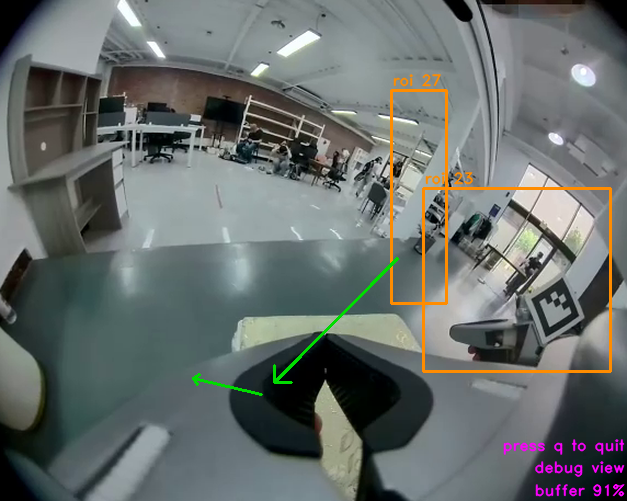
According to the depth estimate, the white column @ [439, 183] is six feet from the camera.
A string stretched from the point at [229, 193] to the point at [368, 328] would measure nine feet.
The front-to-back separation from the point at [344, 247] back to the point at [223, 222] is one foot.
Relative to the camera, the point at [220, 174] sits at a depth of ten feet.
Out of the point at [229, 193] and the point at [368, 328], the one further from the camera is the point at [229, 193].
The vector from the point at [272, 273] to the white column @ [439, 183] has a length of eight feet.
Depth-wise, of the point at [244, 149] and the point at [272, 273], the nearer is the point at [272, 273].
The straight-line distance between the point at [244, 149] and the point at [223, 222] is thirteen feet.
